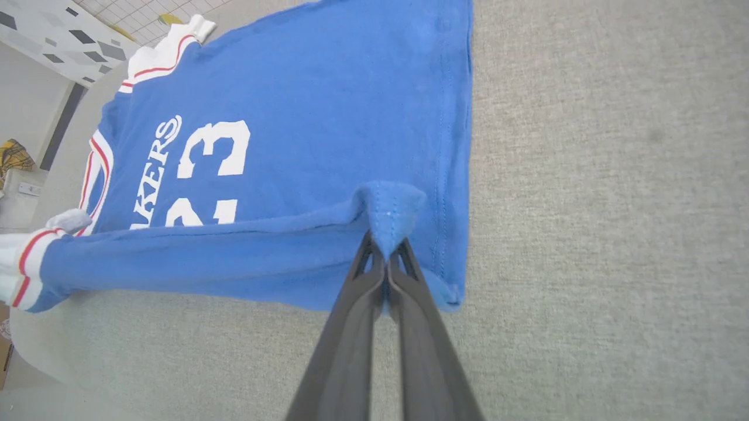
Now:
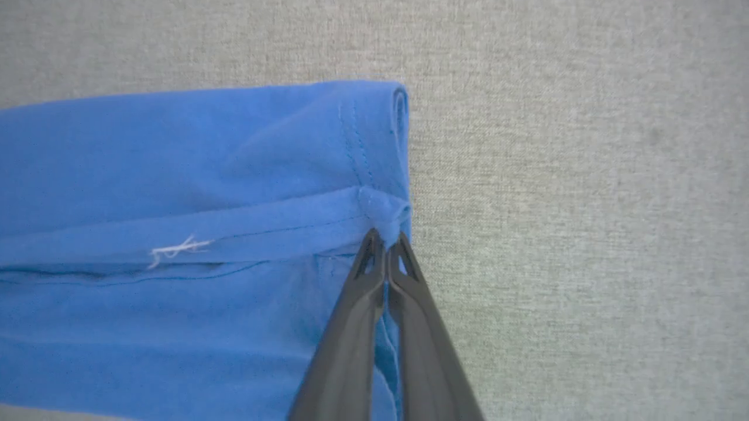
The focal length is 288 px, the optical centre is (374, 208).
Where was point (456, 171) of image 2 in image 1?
[577, 169]
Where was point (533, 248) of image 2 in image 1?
[664, 225]
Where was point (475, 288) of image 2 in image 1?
[613, 264]
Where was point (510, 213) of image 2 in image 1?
[635, 197]
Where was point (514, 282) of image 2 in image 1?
[652, 257]
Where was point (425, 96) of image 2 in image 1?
[541, 120]
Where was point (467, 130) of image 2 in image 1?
[581, 139]
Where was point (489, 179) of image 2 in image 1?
[609, 172]
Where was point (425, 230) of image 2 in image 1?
[557, 218]
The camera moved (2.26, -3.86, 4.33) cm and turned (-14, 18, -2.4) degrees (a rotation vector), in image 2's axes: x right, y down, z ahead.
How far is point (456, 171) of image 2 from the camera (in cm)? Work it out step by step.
Match in image 1: (577, 169)
Lens distortion: small
With the camera's turn undone = (577, 169) rotated by (14, -18, 2.4) degrees = (473, 111)
Parallax in y = 111 - 171 = -60 px
Pixels from centre = 111 - 208 = -97 px
Depth = (focal length * move down - pixels from centre * move ahead) / parallax = (288 * (-3.86) - (-97) * 4.33) / (-60) = (-1111.68 - (-420.01)) / (-60) = -691.67 / (-60) = 11.5 cm
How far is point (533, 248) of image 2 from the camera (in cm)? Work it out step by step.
Match in image 1: (664, 225)
Lens distortion: too large to triangulate
Depth: about 11.5 cm
